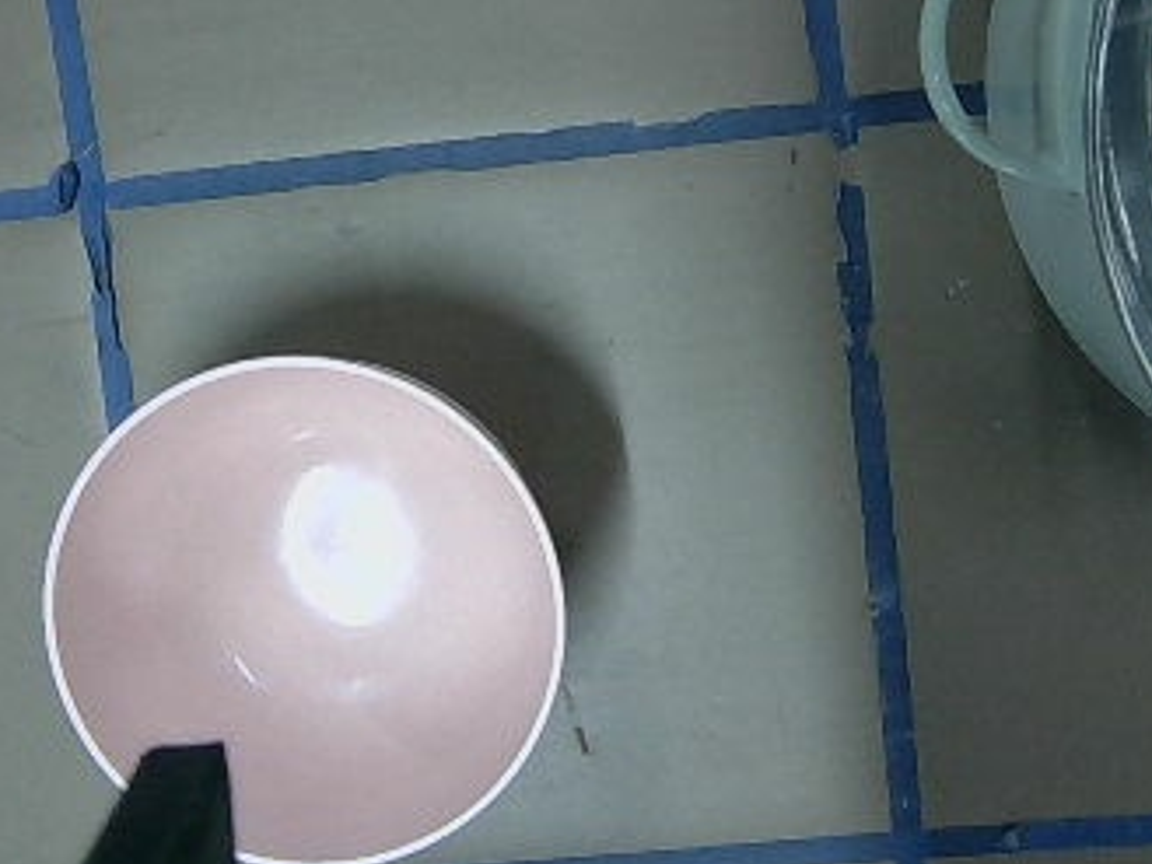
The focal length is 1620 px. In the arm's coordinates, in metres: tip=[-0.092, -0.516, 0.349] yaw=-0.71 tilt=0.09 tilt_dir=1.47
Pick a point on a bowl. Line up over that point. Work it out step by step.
Bowl: at (295, 568)
Going straight down, the gripper lands at: (698, 334)
Gap right in the picture: about -0.130 m
Gap up in the picture: about -0.074 m
Picture right, in the arm's axes = (cos(yaw), sin(yaw)) = (cos(-0.71), sin(-0.71)) = (0.758, -0.652)
Picture up, in the arm's axes = (-sin(yaw), cos(yaw)) = (0.652, 0.758)
Move = gap right * picture right + gap up * picture up = -0.130 * (0.758, -0.652) + (-0.074) * (0.652, 0.758) = (-0.147, 0.029) m
New position = tip + move = (-0.092, -0.516) + (-0.147, 0.029) = (-0.239, -0.487) m
Distance to move = sqrt((-0.147)^2 + 0.029^2) = 0.150 m
Lined up already (within 0.02 m)? 0.150 >= 0.02, so no
